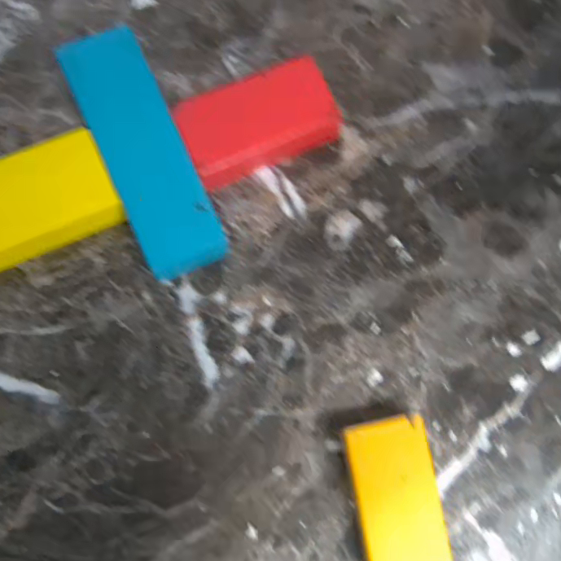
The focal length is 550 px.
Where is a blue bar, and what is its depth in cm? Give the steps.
Pixel: (181, 239)
Endpoints: (91, 36), (195, 268)
Size in the image = √((195 - 91)² + (268 - 36)²) = 254 px
Physical size ≈ 9.2 cm
Distance = focal length · physical size / size in the image = 550 · 9.2 / 254 = 19.9 cm
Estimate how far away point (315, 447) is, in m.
0.209
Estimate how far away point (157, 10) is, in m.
0.229
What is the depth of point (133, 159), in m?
0.202
